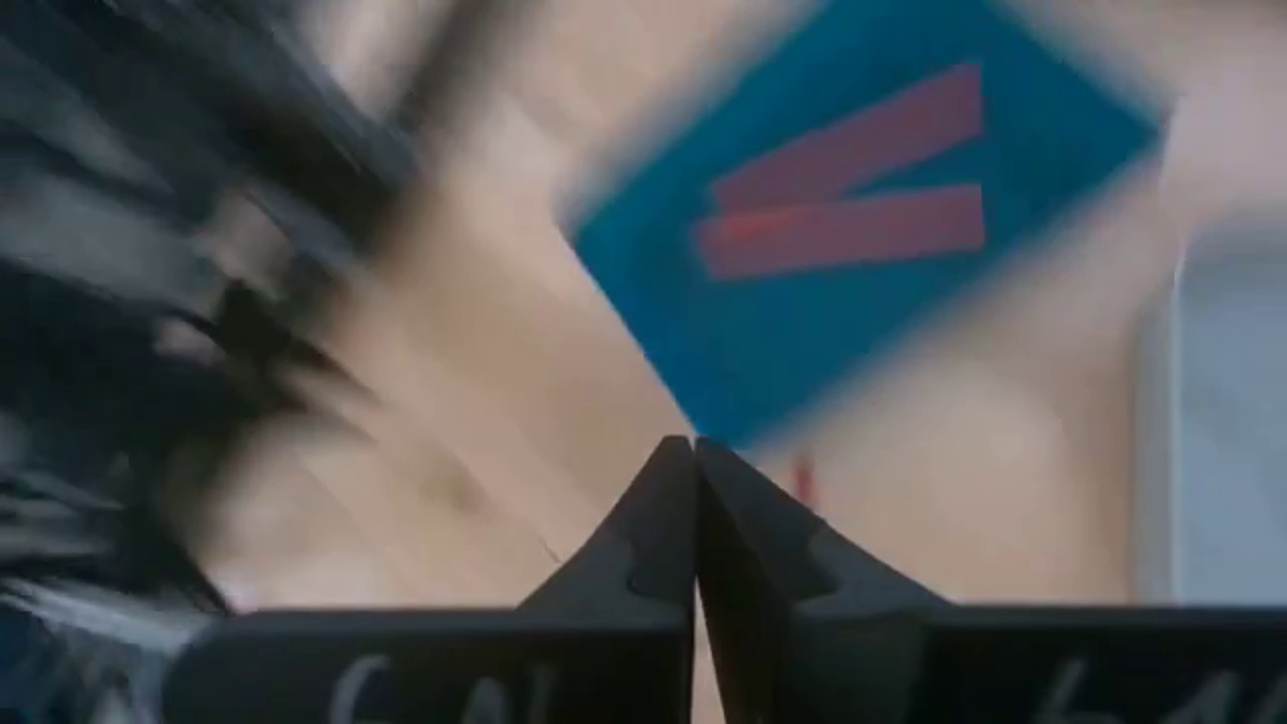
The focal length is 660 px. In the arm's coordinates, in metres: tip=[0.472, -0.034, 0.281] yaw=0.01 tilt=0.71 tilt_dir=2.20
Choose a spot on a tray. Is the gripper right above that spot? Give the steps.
Tray: at (1231, 443)
Going straight down, the gripper lands at: (892, 487)
Offset right in the picture ~ 0.152 m
Offset up in the picture ~ 0.020 m
Picture right, in the arm's axes = (cos(yaw), sin(yaw)) = (cos(0.01), sin(0.01)) = (1.000, 0.010)
Picture up, in the arm's axes = (-sin(yaw), cos(yaw)) = (-0.010, 1.000)
Move = offset right * picture right + offset up * picture up = 0.152 * (1.000, 0.010) + 0.020 * (-0.010, 1.000) = (0.152, 0.022) m
New position = tip + move = (0.472, -0.034) + (0.152, 0.022) = (0.624, -0.012) m
Length of the move = sqrt(0.152**2 + 0.022**2) = 0.154 m
Lined up (within 0.02 m)? 0.154 >= 0.02, so no
